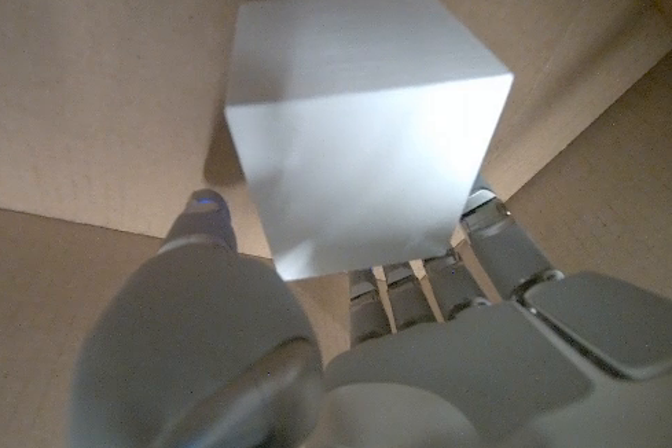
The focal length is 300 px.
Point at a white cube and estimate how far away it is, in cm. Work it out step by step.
Pixel: (364, 128)
Edge pixels: (236, 147), (504, 103)
Size in the image = sqrt((504 - 236)^2 + (147 - 103)^2) = 272 px
Real size ≈ 6.9 cm
Depth = focal length * real size / size in the image = 300 * 6.9 / 272 = 7.6 cm
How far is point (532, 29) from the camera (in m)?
0.134
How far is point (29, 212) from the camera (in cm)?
16.2
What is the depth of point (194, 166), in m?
0.158
